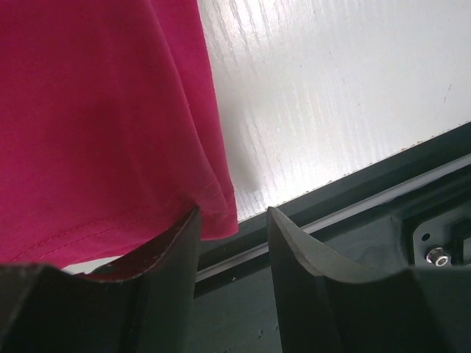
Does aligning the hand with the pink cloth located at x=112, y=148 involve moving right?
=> No.
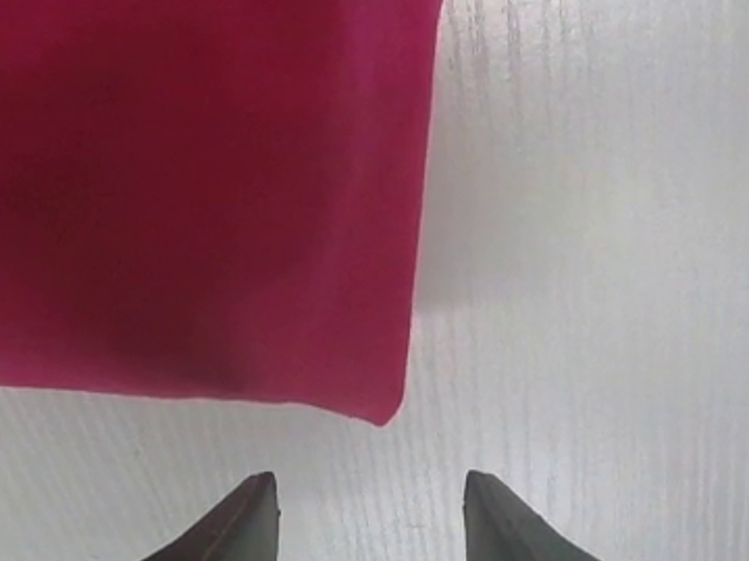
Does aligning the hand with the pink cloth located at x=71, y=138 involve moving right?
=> No.
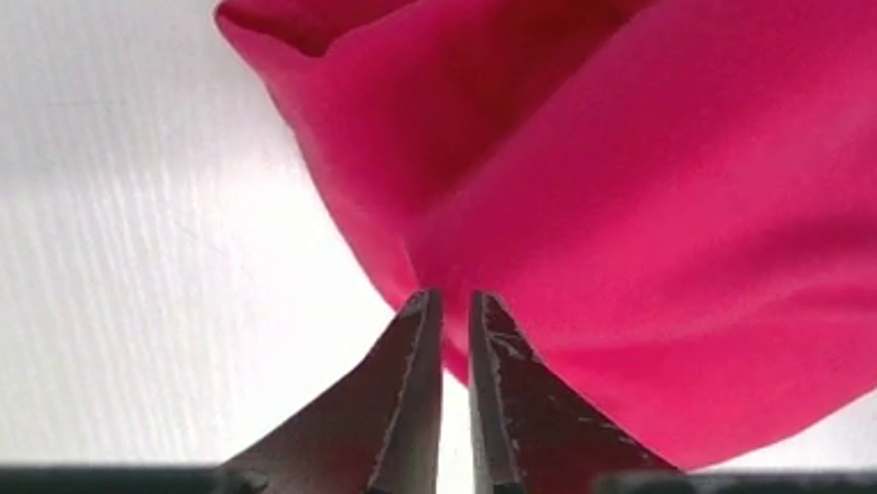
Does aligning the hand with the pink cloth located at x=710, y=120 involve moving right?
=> Yes.
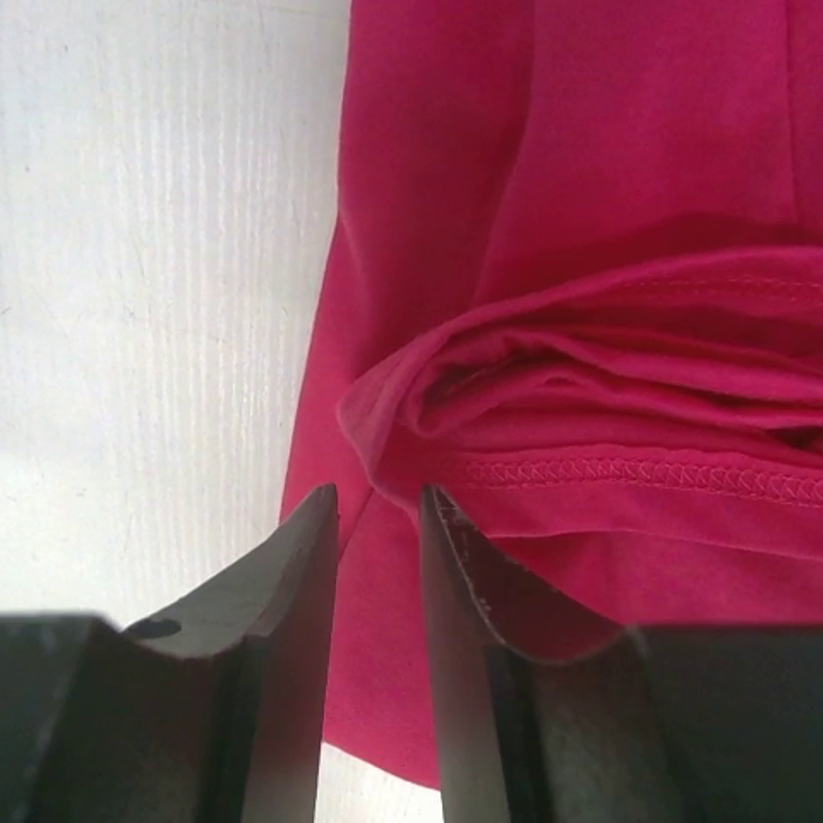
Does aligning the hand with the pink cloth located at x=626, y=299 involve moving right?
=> Yes.
